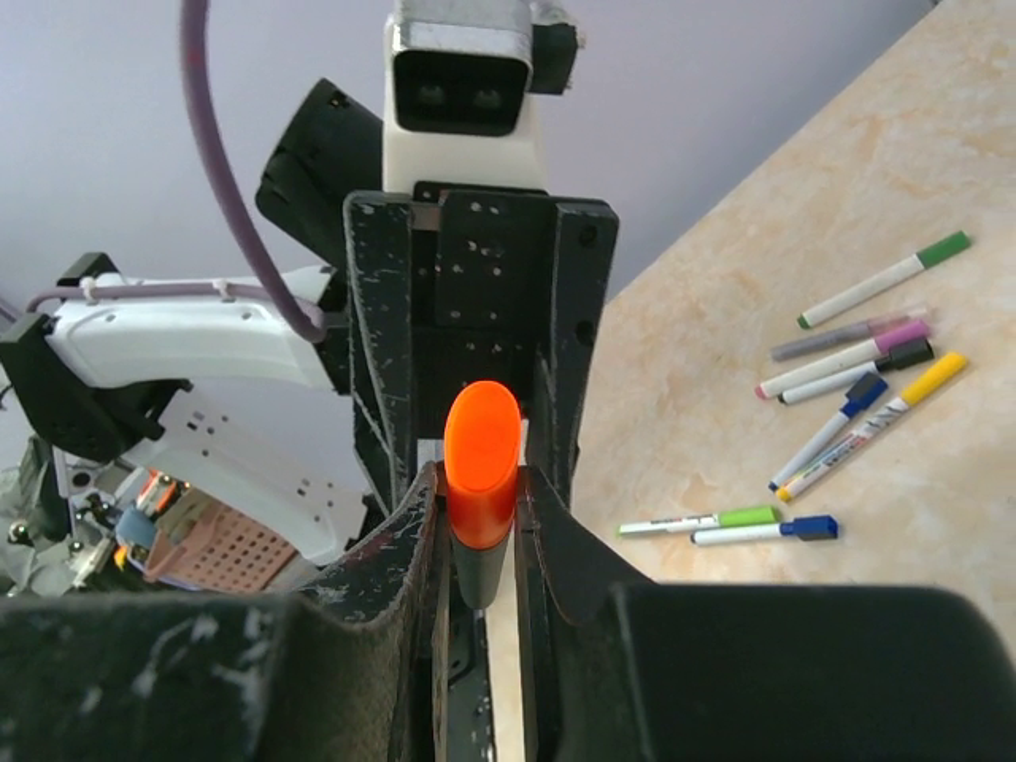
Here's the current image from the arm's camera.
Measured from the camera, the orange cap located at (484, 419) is 5in away.
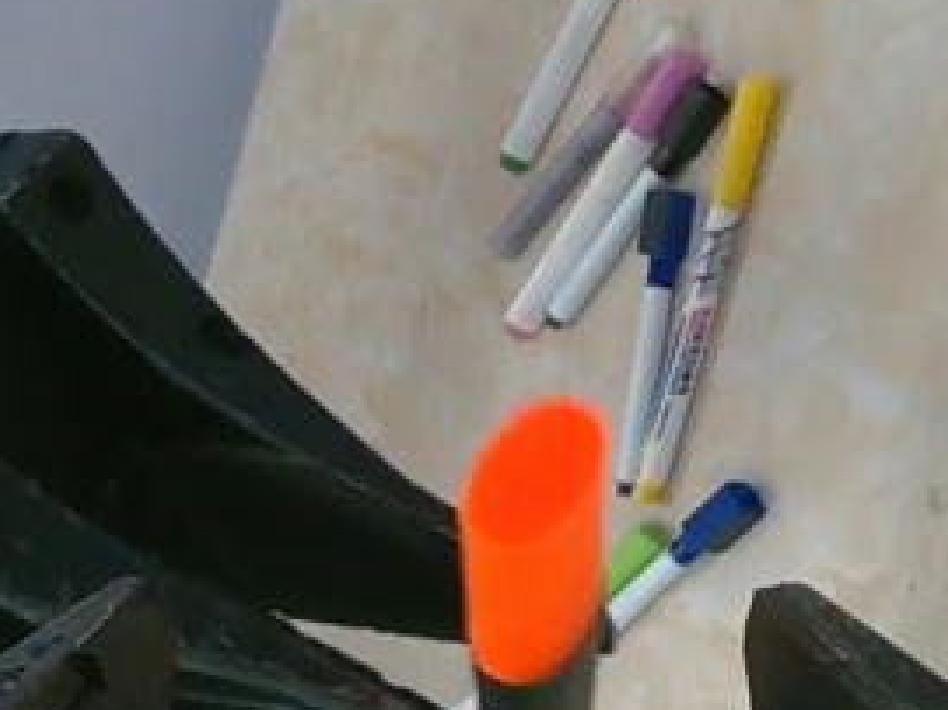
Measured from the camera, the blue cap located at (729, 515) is 16in away.
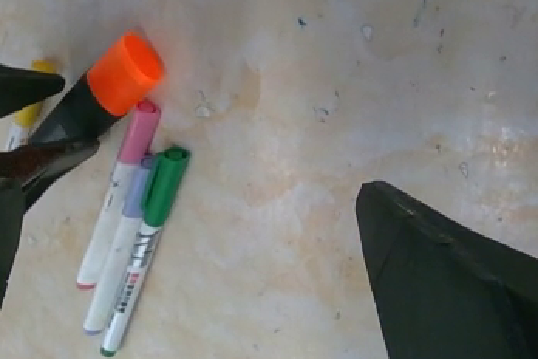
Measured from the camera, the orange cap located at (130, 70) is 10in away.
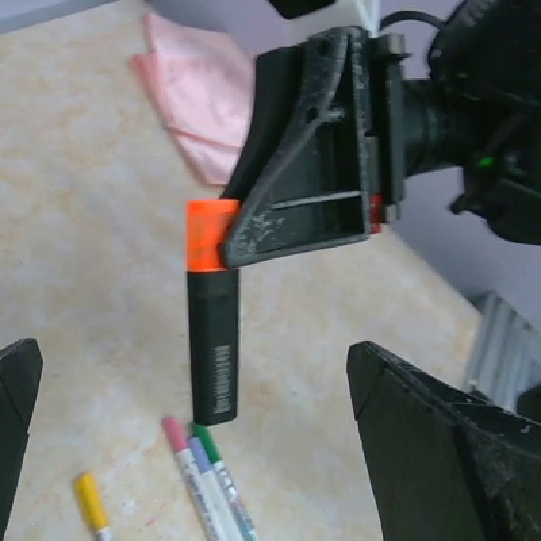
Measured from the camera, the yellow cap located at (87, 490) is 16in away.
